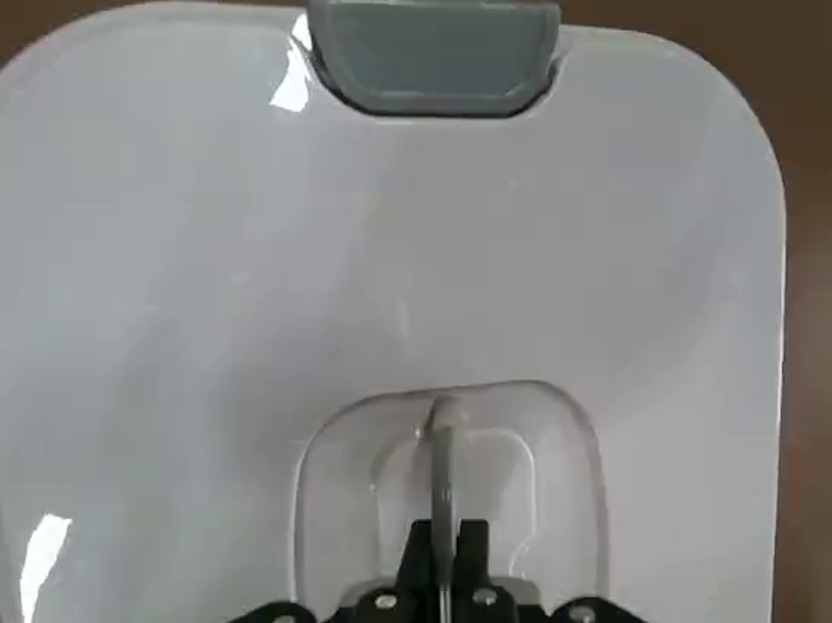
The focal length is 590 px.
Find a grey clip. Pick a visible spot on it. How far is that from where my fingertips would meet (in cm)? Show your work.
Where the fingertips would meet: pixel (453, 545), depth: about 15.6 cm
Grey clip: pixel (434, 52), depth: about 15.2 cm
Forward = object depth - fingertip depth = 15.2 - 15.6 = -0.4 cm
Right of the fingertips: about -0.5 cm
Down from the fingertips: about -13.0 cm
Straight-line distance = sqrt(forward^2 + right^2 + down^2) = sqrt((-0.4)^2 + (-0.5)^2 + (-13.0)^2) = 13.0 cm
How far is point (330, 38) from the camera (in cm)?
14.6
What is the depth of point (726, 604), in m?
0.210
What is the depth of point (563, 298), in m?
0.177
